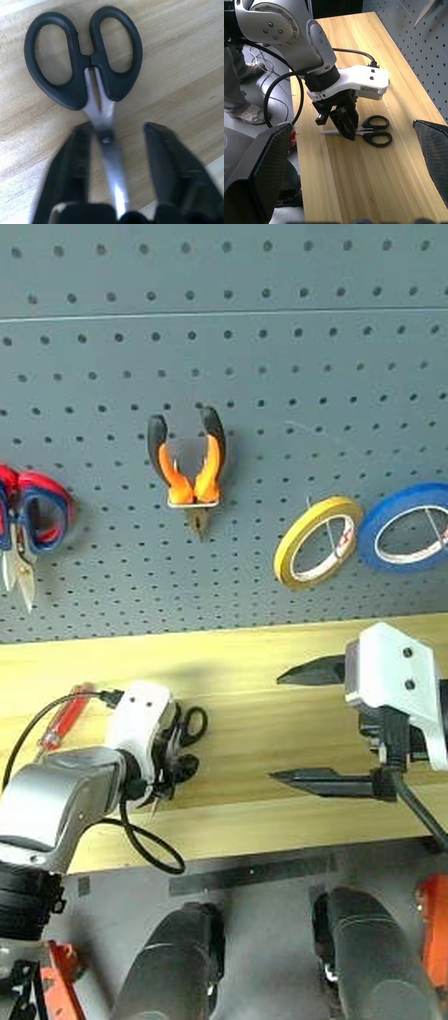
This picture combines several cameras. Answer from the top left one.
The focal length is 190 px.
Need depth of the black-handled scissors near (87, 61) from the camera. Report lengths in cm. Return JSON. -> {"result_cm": 10.6}
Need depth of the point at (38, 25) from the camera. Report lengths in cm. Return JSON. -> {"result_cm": 9.9}
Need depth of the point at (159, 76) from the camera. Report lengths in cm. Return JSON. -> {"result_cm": 12.3}
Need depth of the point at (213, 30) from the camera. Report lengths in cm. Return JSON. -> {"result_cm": 13.4}
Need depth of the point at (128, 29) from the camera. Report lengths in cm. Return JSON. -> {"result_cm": 11.4}
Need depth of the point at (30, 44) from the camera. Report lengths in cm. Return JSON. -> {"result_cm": 9.8}
